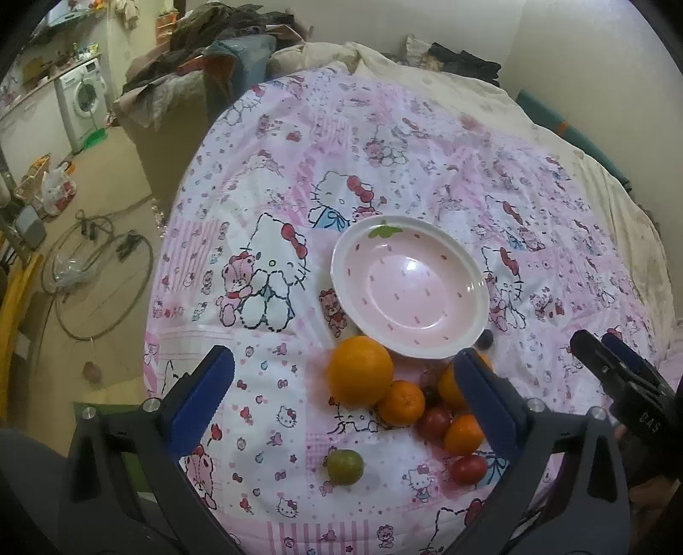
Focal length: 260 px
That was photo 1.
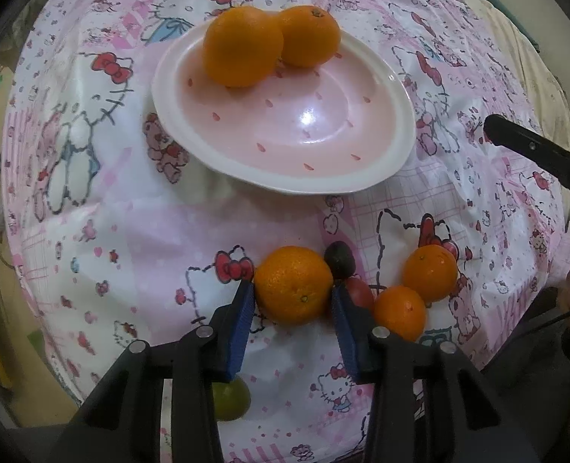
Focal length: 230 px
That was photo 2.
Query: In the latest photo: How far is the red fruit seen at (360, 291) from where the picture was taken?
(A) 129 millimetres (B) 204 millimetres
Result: (A) 129 millimetres
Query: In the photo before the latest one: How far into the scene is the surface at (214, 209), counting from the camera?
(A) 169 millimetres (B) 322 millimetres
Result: (B) 322 millimetres
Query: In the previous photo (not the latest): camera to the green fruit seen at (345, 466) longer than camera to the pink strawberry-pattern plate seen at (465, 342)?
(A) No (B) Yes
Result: (A) No
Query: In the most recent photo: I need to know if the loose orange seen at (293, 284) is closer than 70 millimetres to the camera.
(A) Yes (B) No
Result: (B) No
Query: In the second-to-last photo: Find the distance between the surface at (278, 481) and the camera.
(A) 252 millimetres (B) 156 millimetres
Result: (B) 156 millimetres
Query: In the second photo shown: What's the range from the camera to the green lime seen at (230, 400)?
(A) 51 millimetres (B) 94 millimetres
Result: (B) 94 millimetres
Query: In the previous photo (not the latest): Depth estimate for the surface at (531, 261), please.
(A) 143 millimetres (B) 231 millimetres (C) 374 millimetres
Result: (C) 374 millimetres
